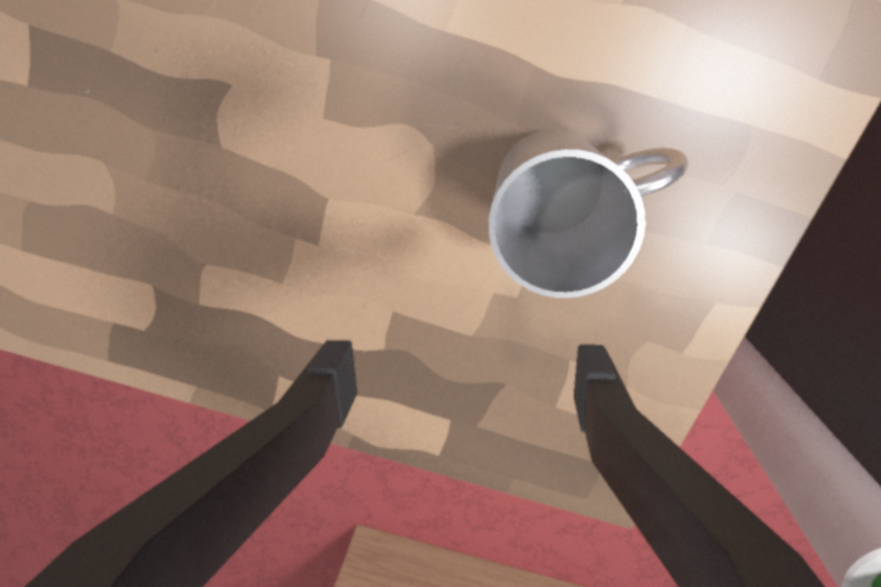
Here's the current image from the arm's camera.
To point right at the spot at pixel x=446, y=384, I need to shift 3.3 centimeters to the left and 15.2 centimeters down.
To point right at the spot at pixel x=786, y=68, I need to shift 19.3 centimeters to the right and 9.5 centimeters up.
The gap from the gripper tips to the mug seen at x=572, y=212 is around 19.1 centimeters.
Along where the gripper points, the separation between its tips and the spot at pixel x=446, y=384 is 18.5 centimeters.
